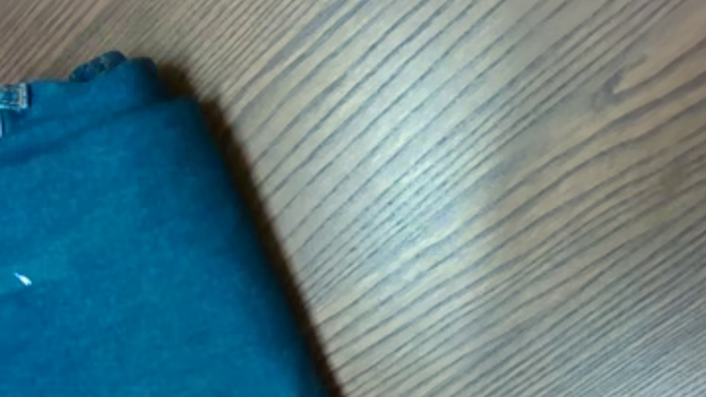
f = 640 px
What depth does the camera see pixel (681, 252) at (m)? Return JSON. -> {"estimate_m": 0.304}
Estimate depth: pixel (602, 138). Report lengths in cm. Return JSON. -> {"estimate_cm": 30.7}
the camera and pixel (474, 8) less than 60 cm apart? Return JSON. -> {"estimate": true}
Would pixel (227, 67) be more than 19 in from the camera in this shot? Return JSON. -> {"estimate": false}
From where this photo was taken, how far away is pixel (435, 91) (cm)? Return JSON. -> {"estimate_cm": 32.5}
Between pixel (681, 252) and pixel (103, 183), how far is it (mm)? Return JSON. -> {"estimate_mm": 280}
